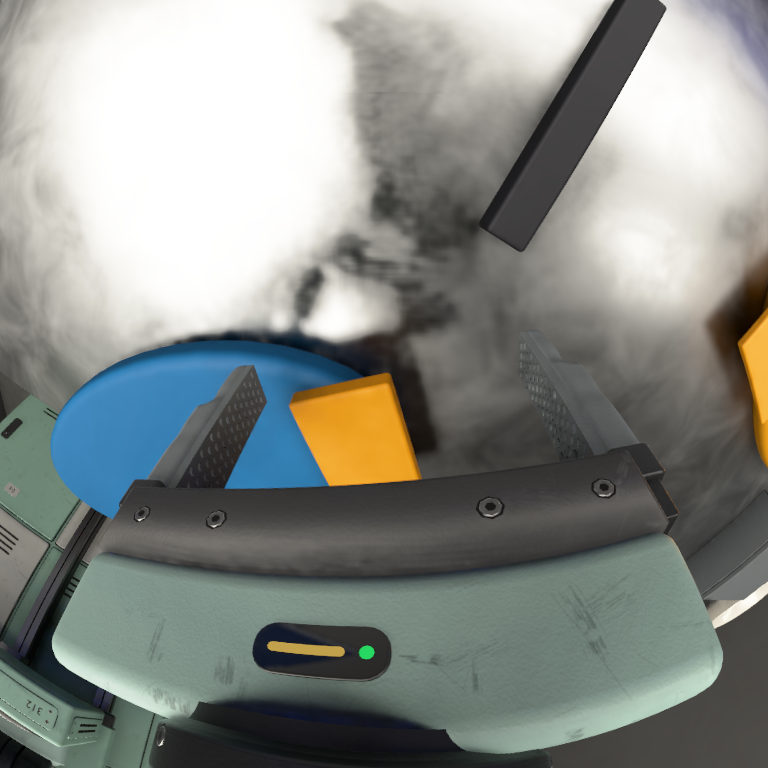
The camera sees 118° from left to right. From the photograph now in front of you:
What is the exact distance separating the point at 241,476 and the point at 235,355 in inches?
3.33

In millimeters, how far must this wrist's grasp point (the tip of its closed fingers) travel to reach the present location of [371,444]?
47

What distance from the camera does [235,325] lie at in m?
0.192

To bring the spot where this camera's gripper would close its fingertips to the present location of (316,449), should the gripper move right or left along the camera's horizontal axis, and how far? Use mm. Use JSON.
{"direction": "left", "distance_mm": 35}

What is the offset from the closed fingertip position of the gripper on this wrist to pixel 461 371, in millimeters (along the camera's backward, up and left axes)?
(-49, 0, -42)

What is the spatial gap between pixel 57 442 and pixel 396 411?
28.1 cm

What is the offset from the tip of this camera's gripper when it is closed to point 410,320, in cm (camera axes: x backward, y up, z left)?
(-3.4, 2.6, -1.3)

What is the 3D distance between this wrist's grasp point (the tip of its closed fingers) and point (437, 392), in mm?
65

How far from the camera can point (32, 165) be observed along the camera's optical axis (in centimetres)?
13.1

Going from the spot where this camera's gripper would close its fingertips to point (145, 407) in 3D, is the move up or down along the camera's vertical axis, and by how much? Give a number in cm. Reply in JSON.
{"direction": "down", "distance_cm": 2.1}

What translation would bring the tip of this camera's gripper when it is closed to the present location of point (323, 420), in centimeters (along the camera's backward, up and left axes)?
(-2.2, -2.4, 2.9)

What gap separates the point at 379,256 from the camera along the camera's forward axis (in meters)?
0.170

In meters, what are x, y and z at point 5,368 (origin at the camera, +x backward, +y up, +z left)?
(-0.216, 0.014, 0.350)

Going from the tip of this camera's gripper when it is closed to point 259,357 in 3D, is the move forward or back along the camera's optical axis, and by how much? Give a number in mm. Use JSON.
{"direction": "forward", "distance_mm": 25}

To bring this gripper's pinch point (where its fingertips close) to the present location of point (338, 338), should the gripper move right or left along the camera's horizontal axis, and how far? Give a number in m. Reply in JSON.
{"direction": "left", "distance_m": 0.024}

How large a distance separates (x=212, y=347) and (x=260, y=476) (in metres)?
0.085

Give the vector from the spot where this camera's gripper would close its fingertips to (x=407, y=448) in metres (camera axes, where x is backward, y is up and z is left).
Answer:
(-0.030, -0.039, -0.011)

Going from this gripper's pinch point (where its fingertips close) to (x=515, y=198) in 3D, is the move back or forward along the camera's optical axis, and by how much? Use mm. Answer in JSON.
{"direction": "back", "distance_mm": 19}

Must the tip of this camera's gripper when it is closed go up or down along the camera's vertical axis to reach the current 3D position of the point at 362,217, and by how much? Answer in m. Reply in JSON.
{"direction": "up", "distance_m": 0.070}

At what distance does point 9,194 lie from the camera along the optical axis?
0.138 meters
